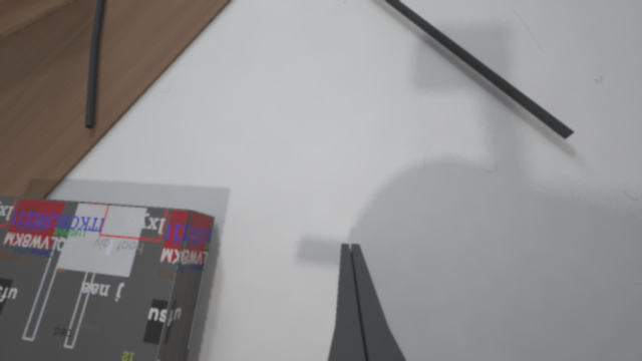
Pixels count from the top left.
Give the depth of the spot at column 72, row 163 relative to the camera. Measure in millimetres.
162 millimetres

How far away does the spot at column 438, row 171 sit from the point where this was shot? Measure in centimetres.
13.1 centimetres

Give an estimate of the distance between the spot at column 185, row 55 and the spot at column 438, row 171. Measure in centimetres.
16.4 centimetres

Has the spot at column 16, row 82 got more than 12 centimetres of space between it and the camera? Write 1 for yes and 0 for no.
1

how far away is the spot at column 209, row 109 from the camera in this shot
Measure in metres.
0.161 metres

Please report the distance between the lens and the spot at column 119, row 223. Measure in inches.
4.9 inches

